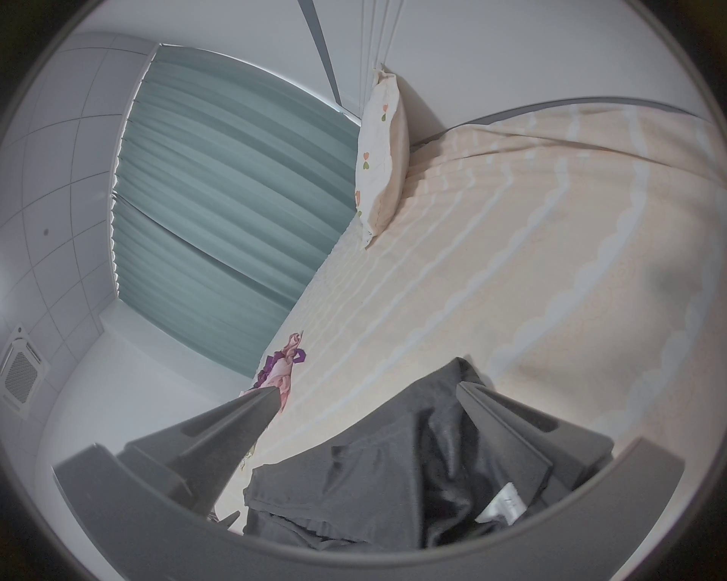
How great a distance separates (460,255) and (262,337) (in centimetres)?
221.5

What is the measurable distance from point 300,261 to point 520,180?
1.612 meters

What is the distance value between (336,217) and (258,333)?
1.481 meters

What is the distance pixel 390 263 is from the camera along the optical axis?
351mm

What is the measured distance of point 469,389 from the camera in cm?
7.9

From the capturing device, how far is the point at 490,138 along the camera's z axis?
24.1 centimetres

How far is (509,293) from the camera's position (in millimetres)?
138

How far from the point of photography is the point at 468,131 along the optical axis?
29.5 centimetres

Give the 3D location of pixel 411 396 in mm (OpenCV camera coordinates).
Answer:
(42, 92, 155)

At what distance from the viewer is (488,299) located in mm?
152

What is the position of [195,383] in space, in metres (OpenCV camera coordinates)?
(-2.189, 1.218, 1.937)

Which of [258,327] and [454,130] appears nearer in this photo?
[454,130]

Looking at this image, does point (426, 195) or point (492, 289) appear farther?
point (426, 195)

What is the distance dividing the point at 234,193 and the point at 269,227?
1.301 ft

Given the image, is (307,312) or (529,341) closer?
(529,341)

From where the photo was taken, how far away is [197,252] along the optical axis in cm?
147.9

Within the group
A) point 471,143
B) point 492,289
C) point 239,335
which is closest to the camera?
point 492,289

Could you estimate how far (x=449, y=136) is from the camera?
371 mm

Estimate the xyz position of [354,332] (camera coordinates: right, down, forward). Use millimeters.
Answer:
(-14, 73, 337)

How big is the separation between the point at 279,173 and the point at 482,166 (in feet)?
4.713

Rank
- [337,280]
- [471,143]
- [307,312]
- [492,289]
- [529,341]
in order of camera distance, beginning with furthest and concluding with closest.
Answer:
1. [307,312]
2. [337,280]
3. [471,143]
4. [492,289]
5. [529,341]

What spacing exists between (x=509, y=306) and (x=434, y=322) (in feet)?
0.252

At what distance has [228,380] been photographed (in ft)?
7.416
